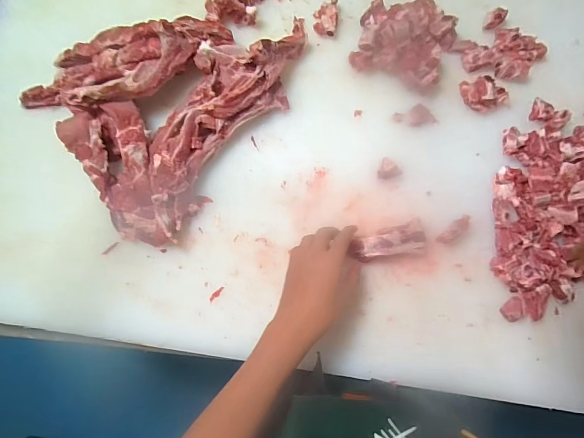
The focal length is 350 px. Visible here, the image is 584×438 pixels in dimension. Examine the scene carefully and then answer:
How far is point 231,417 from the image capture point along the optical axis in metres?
0.350

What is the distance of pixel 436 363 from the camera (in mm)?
513

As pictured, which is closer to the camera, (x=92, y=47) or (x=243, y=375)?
(x=243, y=375)

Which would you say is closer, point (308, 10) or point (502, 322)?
point (502, 322)

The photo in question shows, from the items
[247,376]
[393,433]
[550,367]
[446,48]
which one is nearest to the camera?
[393,433]

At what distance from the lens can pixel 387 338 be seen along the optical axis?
0.517 m

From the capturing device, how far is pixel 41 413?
3.969 feet

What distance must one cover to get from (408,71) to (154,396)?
138.3 centimetres

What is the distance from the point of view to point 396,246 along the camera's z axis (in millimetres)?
515

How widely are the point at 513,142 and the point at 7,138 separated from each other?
75.7cm

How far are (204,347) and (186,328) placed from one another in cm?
3.9

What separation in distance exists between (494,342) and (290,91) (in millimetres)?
486

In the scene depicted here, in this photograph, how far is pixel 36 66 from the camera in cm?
57.8

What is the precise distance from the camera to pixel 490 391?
49.8cm

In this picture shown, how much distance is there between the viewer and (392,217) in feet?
1.766

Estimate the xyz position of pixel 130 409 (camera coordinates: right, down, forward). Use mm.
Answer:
(-587, 691, 1281)

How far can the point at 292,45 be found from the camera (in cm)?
54.4

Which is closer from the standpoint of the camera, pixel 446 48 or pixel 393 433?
pixel 393 433

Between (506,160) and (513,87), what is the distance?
0.384 feet

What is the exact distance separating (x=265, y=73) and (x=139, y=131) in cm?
20.4

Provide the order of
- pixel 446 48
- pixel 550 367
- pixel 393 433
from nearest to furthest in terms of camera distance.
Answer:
pixel 393 433 < pixel 550 367 < pixel 446 48

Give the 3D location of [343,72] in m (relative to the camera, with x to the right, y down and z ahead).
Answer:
(0.084, -0.239, 0.578)

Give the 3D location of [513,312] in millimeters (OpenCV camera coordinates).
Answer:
(321, 136, 512)
